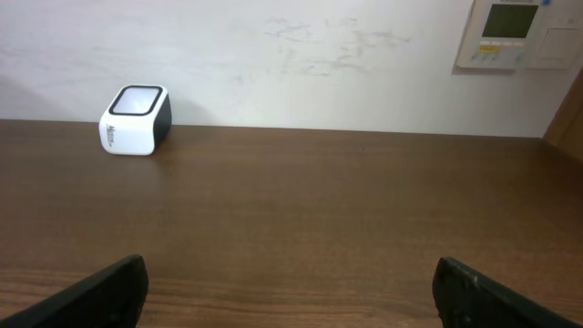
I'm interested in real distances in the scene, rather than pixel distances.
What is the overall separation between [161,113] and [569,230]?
2.072ft

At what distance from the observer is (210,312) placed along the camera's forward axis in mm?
261

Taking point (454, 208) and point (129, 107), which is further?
point (129, 107)

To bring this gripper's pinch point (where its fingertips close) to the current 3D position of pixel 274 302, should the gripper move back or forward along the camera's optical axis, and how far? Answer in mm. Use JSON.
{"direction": "forward", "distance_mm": 177}

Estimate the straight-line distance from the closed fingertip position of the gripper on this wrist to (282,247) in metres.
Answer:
0.246

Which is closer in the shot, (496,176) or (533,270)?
(533,270)

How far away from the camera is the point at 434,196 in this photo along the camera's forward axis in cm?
43.4

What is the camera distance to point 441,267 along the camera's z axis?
0.297 ft

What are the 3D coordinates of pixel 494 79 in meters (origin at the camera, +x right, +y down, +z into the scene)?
(0.408, -0.165, 0.582)

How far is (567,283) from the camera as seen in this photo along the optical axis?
0.304 metres

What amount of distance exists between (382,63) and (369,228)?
34.7cm

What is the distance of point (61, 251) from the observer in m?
0.315

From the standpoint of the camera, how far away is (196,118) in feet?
2.060

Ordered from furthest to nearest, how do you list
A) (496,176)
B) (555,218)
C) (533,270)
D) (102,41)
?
(102,41) > (496,176) > (555,218) > (533,270)

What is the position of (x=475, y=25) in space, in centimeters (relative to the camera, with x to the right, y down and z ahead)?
(33.6, -24.8, 52.6)

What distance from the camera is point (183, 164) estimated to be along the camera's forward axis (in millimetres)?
485

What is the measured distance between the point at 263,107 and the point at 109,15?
32.2 centimetres

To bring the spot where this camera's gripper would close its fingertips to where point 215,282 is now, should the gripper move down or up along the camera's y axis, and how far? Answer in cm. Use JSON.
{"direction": "down", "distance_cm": 8.3}

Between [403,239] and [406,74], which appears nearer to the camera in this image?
[403,239]

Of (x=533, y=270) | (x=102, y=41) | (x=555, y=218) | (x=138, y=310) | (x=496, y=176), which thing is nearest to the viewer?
(x=138, y=310)

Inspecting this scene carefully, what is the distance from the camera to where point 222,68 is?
1.882 feet

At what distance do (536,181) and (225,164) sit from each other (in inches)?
20.25

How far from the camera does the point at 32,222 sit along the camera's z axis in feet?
1.152

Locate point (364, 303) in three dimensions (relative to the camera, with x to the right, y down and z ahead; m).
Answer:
(0.071, 0.132, 0.275)

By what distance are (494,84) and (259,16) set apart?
479mm

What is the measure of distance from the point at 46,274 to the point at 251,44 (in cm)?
45.6

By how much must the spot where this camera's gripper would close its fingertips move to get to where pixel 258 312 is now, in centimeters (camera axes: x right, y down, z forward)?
(-2.7, 9.9, 16.9)
